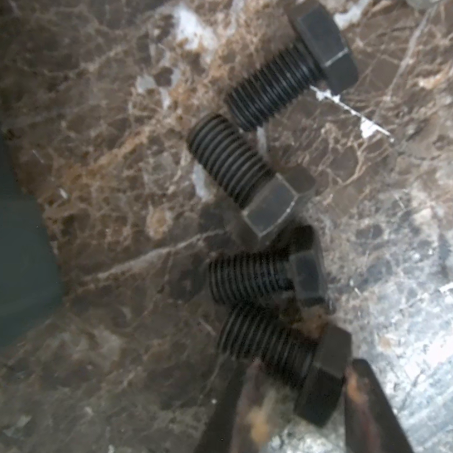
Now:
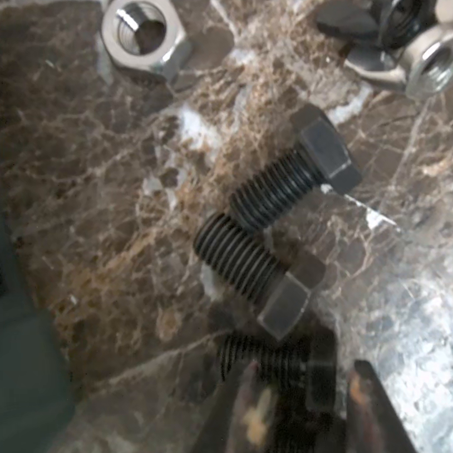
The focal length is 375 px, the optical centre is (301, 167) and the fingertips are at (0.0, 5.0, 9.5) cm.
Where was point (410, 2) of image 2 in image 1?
out of view
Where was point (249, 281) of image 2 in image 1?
[238, 181]
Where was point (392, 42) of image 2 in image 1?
out of view
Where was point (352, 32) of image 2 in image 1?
out of view
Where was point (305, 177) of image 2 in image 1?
[302, 72]
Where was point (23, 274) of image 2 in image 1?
[12, 165]
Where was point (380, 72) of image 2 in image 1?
out of view
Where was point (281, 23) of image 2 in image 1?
out of view
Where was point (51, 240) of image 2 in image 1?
[42, 134]
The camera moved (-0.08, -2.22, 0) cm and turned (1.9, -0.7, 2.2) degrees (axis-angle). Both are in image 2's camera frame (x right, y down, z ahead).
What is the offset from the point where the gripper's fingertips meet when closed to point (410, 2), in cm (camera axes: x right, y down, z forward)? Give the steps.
Match in image 1: out of view, so can't triangulate
Estimated depth: about 10.2 cm
Right of the camera: about 3.0 cm
Down from the camera: about -4.2 cm
Offset = (right, down, depth) - fingertips = (3.0, -4.2, 10.2) - (0.0, 5.0, 9.5) = (3.0, -9.2, 0.7) cm
Would closing now pinch that exact spot? no
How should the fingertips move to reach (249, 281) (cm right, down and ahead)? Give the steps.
Match in image 1: (238, 181)
Lens distortion: small
Corrected for the turn = (238, 181) rotated by (-1.9, 0.7, -2.2) degrees = (243, 196)
Parallax in y = 196 - 281 = -85 px
Pixels from centre = 196 - 167 = 29 px
Depth = (focal length * move down - pixels from centre * move ahead) / parallax = (375 * (-2.22) - 29 * 0) / (-85) = (-832.5 - 0) / (-85) = -832.5 / (-85) = 9.8 cm
Right of the camera: about -1.4 cm
Down from the camera: about 2.8 cm
Offset = (right, down, depth) - fingertips = (-1.4, 2.8, 9.8) - (0.0, 5.0, 9.5) = (-1.4, -2.2, 0.3) cm
Would closing now pinch that exact spot? no
